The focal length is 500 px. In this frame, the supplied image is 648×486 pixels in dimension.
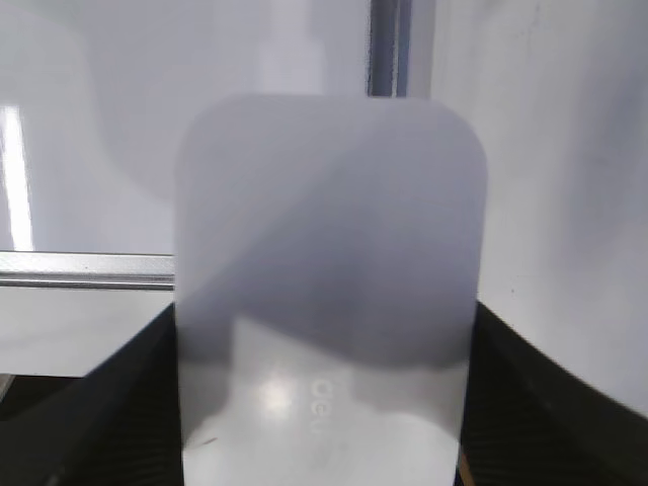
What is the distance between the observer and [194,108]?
0.773 ft

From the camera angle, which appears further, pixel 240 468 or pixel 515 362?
pixel 240 468

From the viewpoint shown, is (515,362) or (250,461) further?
(250,461)

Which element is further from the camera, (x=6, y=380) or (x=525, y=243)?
(x=6, y=380)

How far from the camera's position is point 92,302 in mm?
269

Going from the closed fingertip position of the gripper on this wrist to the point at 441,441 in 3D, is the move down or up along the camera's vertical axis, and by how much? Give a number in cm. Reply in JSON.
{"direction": "down", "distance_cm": 2.2}

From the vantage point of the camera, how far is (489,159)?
0.791ft

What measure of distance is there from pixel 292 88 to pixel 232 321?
0.154m

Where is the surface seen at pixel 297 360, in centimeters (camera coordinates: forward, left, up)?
(10.4, 0.6, -2.9)

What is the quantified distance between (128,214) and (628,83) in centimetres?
24.6

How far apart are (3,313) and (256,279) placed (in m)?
0.238

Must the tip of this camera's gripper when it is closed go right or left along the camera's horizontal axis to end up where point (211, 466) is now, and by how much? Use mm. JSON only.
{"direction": "left", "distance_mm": 24}

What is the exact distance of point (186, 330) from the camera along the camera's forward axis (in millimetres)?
101

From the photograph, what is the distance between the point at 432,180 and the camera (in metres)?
0.098

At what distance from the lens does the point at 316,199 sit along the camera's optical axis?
0.321 feet

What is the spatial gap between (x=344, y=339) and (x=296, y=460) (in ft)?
0.099

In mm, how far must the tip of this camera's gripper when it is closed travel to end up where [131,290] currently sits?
178

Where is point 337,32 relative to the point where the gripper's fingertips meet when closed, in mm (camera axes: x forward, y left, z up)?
(104, -6, 112)

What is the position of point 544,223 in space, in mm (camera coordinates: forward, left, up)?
(249, -108, 1)

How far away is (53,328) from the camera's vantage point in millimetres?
273

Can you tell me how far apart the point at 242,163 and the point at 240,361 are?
0.041 m

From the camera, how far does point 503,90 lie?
9.19 inches

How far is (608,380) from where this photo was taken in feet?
0.880

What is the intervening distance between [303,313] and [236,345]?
1.6 cm

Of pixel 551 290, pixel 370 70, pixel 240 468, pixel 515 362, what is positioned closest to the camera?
pixel 515 362

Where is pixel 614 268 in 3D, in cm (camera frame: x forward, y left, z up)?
(25.3, -14.5, -2.2)

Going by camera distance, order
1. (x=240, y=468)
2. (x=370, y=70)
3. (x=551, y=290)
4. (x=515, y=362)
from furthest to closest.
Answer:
1. (x=551, y=290)
2. (x=370, y=70)
3. (x=240, y=468)
4. (x=515, y=362)
